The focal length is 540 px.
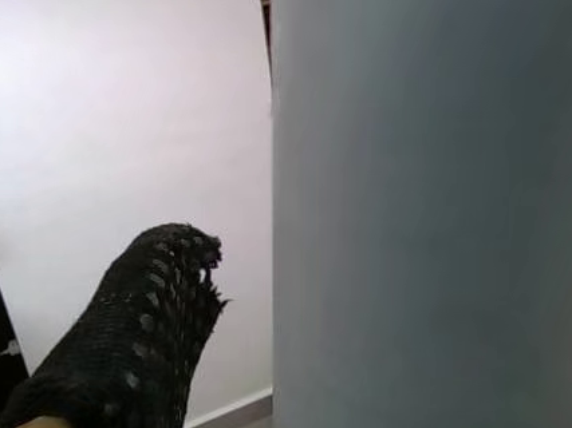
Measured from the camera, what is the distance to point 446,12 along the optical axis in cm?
3.9

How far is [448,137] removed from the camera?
0.04 m

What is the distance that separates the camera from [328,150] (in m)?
0.05

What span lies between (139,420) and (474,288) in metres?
0.05

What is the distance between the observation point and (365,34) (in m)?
0.04

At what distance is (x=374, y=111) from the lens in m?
0.04

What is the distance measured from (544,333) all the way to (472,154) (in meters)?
0.02

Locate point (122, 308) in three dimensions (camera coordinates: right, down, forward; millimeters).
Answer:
(-22, 13, 72)

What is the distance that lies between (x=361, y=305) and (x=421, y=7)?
25 mm

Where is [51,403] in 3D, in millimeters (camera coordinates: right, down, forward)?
(-30, 24, 68)

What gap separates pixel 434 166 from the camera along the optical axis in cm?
4.2

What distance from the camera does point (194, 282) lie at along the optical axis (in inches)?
3.37

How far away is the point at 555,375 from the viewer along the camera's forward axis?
0.05m

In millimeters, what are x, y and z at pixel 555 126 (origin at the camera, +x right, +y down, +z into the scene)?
(20, -6, 40)

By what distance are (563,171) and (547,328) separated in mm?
13

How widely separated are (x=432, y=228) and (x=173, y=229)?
66 mm

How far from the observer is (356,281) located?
48mm
